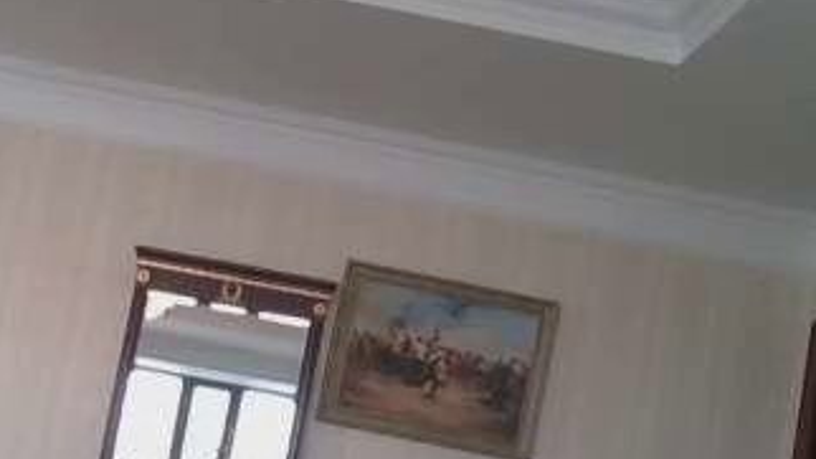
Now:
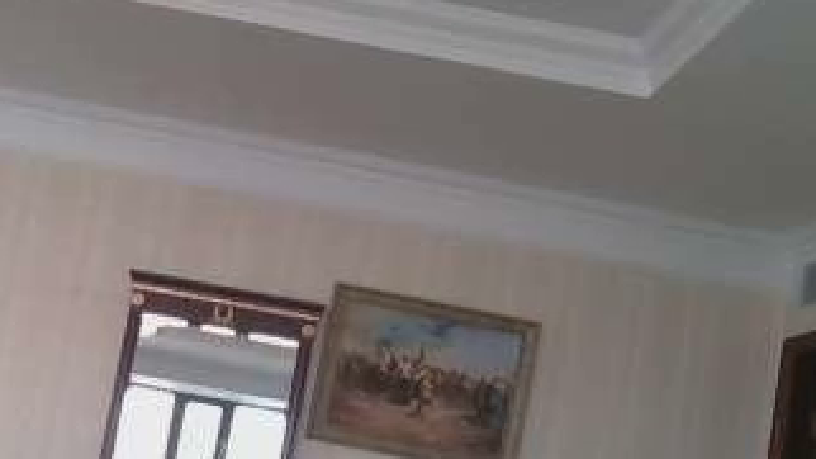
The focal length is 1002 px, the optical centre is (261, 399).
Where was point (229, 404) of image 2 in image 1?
[237, 388]
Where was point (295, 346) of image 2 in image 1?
[306, 325]
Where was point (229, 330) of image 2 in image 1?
[238, 309]
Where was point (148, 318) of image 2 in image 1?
[154, 296]
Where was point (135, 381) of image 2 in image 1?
[141, 364]
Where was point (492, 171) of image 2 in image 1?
[512, 145]
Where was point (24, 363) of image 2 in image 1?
[26, 342]
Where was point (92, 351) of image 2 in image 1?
[96, 330]
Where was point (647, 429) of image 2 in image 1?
[669, 415]
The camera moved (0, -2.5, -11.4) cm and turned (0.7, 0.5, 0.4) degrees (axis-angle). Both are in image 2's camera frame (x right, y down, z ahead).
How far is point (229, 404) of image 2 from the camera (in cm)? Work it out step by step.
Match in image 1: (237, 388)
Lens distortion: small
With the camera's turn undone = (237, 388) rotated by (-0.7, -0.5, -0.4) degrees = (228, 400)
Disparity in y = 400 - 404 = -4 px, too small to triangulate
Estimated depth ~ 367.8 cm
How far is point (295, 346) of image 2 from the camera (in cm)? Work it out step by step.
Match in image 1: (306, 325)
Lens distortion: small
With the camera's turn undone = (306, 325) rotated by (-0.7, -0.5, -0.4) degrees = (297, 337)
Disparity in y = 337 - 346 = -9 px, too small to triangulate
Estimated depth ~ 370.0 cm
